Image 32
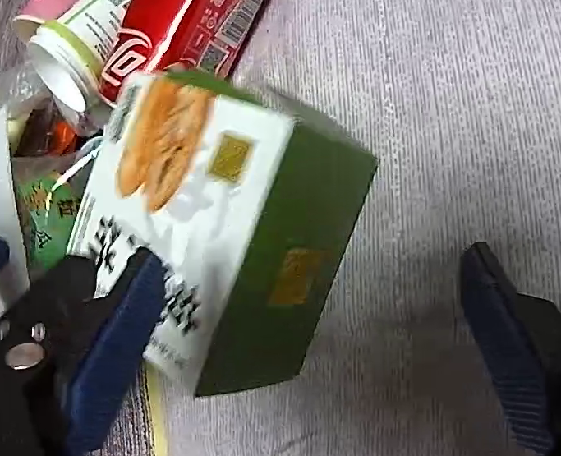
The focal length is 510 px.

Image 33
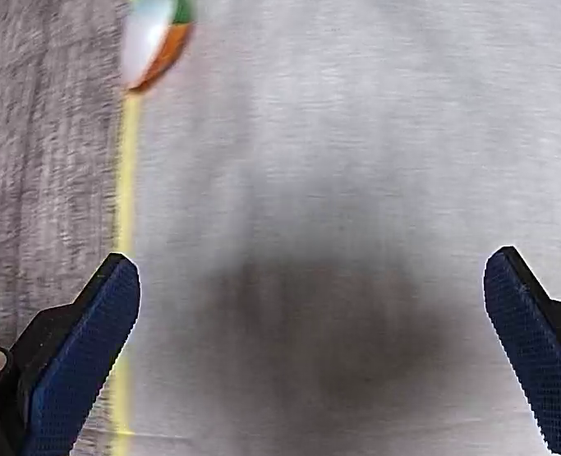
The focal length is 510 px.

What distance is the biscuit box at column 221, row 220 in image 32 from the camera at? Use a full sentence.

Relative to the camera, the biscuit box at column 221, row 220 in image 32 sits at a depth of 15.3 centimeters.

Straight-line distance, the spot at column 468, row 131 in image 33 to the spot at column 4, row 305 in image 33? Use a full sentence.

A straight line from the spot at column 468, row 131 in image 33 to the spot at column 4, row 305 in image 33 would be 29.4 centimeters long.

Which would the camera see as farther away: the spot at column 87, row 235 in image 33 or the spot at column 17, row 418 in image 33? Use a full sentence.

Of the spot at column 87, row 235 in image 33 and the spot at column 17, row 418 in image 33, the one sitting further away is the spot at column 87, row 235 in image 33.

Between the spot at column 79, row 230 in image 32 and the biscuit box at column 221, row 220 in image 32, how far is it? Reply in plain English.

Straight-line distance, the biscuit box at column 221, row 220 in image 32 to the spot at column 79, row 230 in image 32: 8.1 centimeters.

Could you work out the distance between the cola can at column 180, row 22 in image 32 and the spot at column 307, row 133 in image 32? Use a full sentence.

From the cola can at column 180, row 22 in image 32 to the spot at column 307, row 133 in image 32 it is 10.5 centimeters.

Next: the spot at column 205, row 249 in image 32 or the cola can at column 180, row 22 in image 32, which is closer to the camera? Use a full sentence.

From the camera's viewpoint, the closer of the spot at column 205, row 249 in image 32 and the cola can at column 180, row 22 in image 32 is the spot at column 205, row 249 in image 32.

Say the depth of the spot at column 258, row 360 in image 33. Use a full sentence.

The estimated depth of the spot at column 258, row 360 in image 33 from the camera is 23.5 centimeters.

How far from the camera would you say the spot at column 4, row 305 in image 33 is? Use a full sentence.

The depth of the spot at column 4, row 305 in image 33 is 29.3 centimeters.

